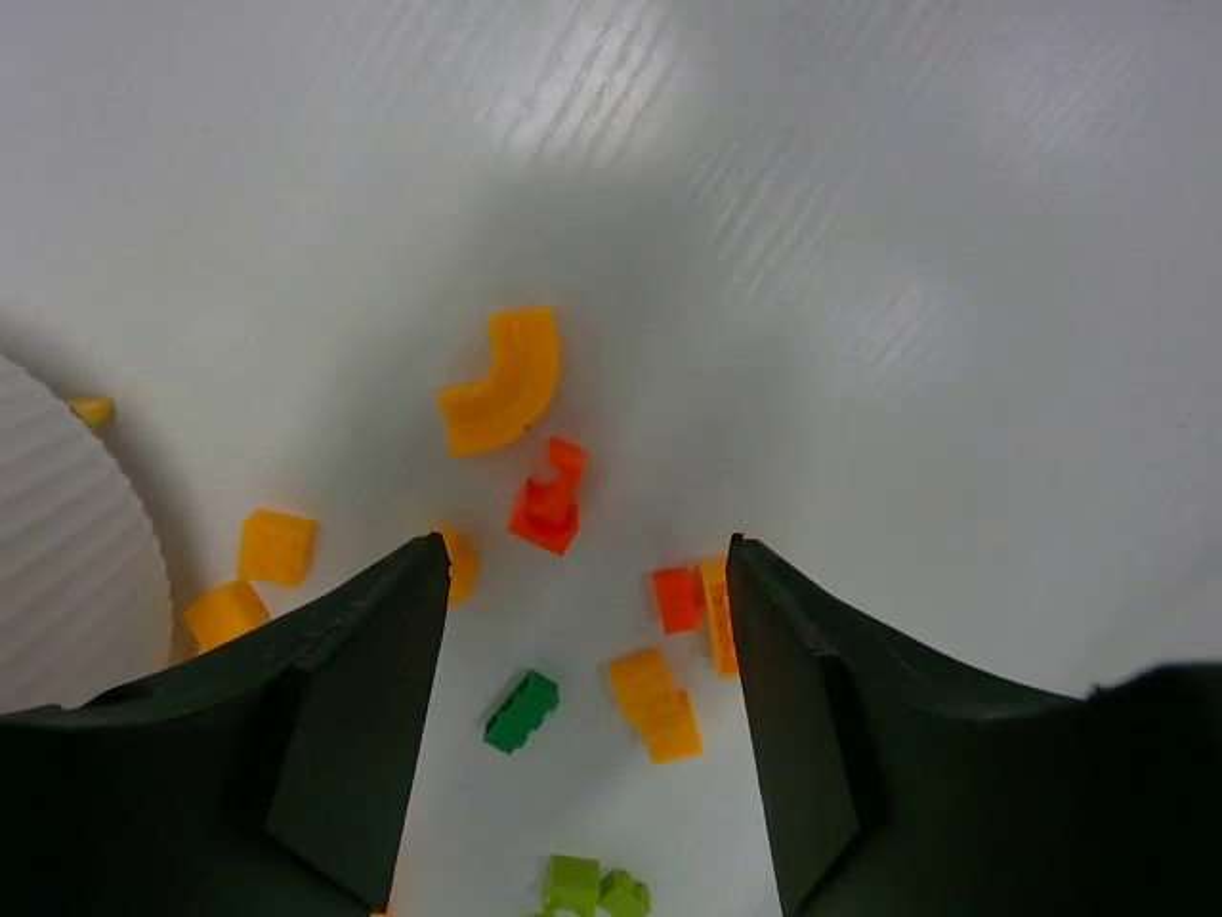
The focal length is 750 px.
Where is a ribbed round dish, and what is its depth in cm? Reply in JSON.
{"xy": [83, 568], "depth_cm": 14.7}
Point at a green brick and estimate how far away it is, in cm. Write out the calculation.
Pixel: (537, 696)
Endpoints: (496, 746), (549, 681)
Size in pixels = sqrt((549 - 496)^2 + (746 - 681)^2) = 84 px
True size ≈ 2.5 cm
Distance from the camera = focal length * true size / size in pixels = 750 * 2.5 / 84 = 22.3 cm
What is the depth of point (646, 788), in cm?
23.3
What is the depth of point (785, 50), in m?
0.168
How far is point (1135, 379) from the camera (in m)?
0.199
